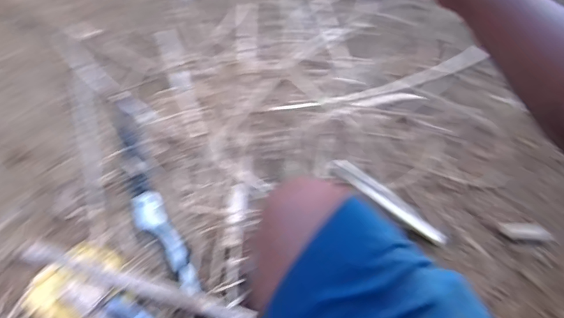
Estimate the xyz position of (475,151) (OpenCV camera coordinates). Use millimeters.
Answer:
(501, -21, 1185)

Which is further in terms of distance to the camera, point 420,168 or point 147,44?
point 147,44

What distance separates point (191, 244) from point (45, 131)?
0.458m

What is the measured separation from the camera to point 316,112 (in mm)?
1115

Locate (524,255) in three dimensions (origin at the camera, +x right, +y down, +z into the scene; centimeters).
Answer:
(54.2, 21.5, 102.5)

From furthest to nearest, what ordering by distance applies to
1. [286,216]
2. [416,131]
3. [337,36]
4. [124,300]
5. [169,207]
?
1. [337,36]
2. [416,131]
3. [169,207]
4. [124,300]
5. [286,216]

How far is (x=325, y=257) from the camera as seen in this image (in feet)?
1.512

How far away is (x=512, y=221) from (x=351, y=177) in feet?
1.328

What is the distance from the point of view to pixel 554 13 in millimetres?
406

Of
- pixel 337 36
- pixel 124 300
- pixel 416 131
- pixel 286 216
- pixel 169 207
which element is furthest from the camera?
pixel 337 36

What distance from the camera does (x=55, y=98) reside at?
3.713 feet

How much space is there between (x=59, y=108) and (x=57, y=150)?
13.2cm

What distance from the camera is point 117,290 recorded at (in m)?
0.874

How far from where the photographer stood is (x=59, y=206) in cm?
97.6

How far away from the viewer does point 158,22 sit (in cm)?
133.3

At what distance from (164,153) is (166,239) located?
23.1cm

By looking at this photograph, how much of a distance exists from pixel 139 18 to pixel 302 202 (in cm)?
107.4

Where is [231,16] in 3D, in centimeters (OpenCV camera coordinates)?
(-15.7, -44.0, 141.9)

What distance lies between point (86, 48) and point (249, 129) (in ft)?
1.653

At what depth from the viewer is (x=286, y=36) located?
1.333m

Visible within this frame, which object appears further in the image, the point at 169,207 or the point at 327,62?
the point at 327,62

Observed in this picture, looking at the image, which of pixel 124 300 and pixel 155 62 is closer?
pixel 124 300

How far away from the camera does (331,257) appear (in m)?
0.461
